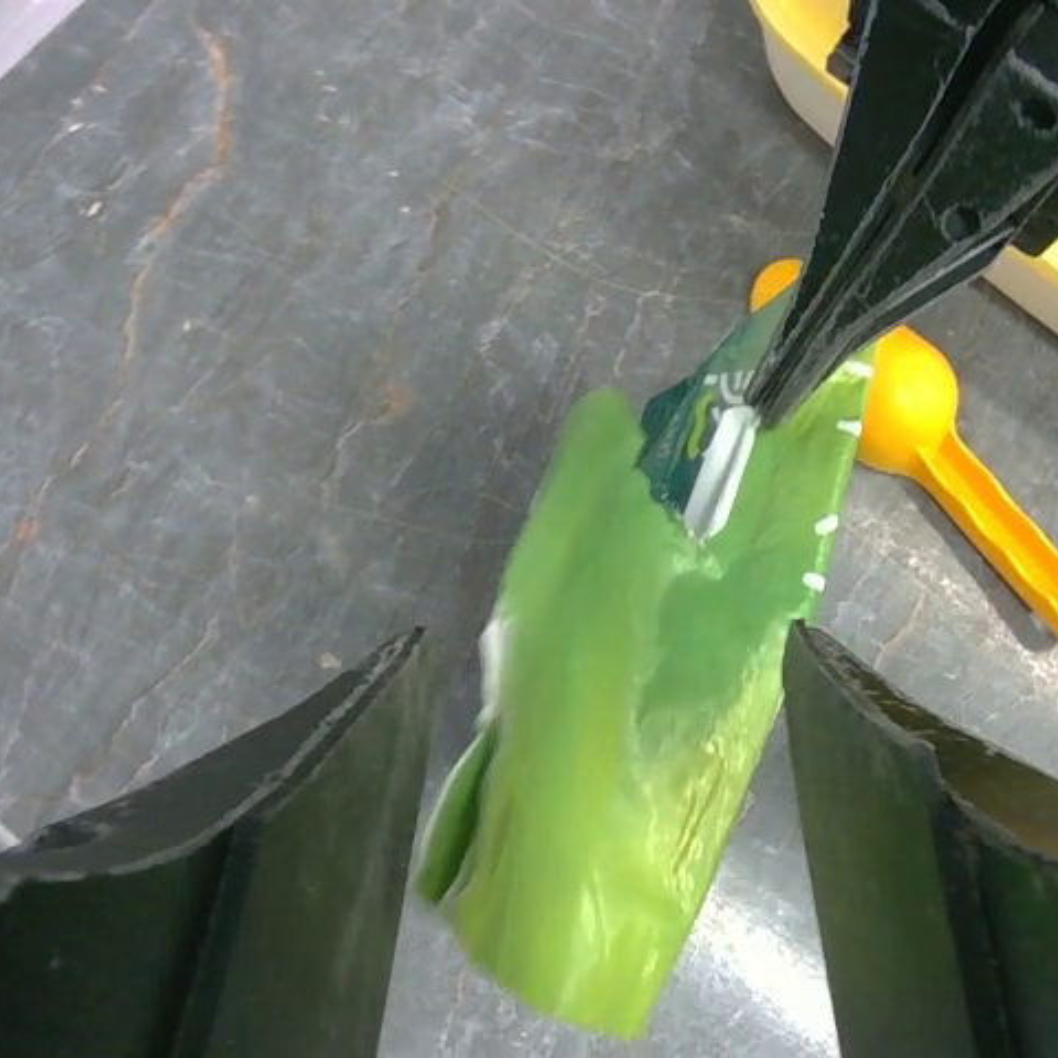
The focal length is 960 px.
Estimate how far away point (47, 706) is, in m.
0.434
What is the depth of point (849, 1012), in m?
0.111
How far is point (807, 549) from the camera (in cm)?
25.2
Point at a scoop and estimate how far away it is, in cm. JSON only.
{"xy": [913, 446], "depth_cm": 43.7}
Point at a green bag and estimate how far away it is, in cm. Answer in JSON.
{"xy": [583, 816], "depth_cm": 21.8}
